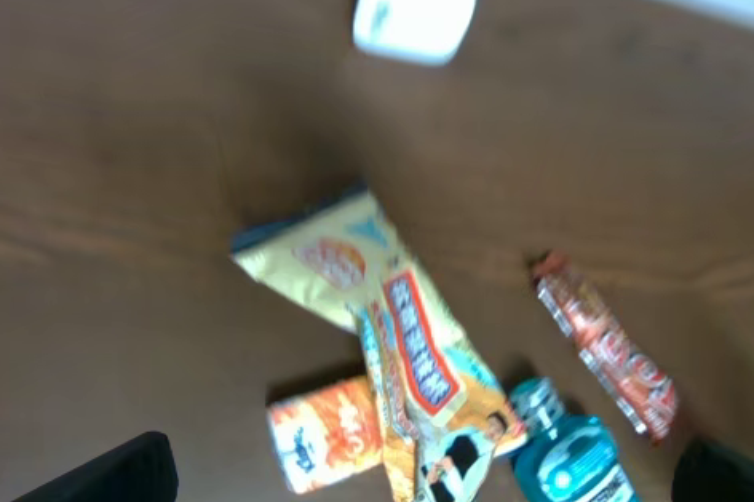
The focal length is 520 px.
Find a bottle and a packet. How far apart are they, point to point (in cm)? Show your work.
Bottle: pixel (572, 480), depth ≈ 34.2 cm
Packet: pixel (636, 384), depth ≈ 39.8 cm
Difference across the image ≈ 8.4 cm
Depth difference = 39.8 - 34.2 = 5.6 cm
Total distance = sqrt(difference across the image^2 + depth difference^2) = sqrt(8.4^2 + 5.6^2) = 10.1 cm
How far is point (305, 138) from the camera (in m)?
0.38
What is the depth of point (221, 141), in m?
0.36
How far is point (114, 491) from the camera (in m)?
0.08
